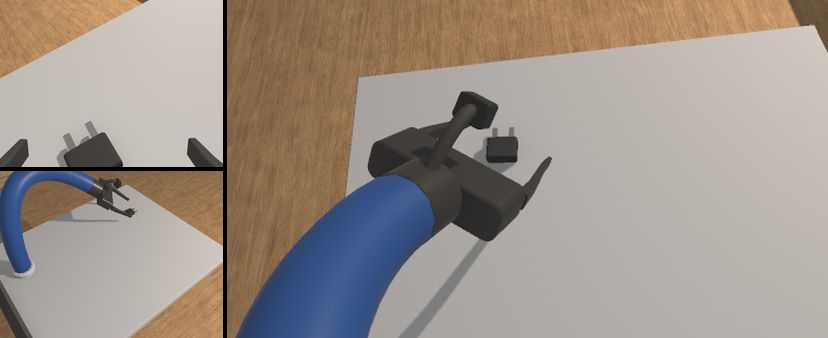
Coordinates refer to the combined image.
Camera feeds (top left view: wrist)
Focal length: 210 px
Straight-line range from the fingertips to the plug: three centimetres.
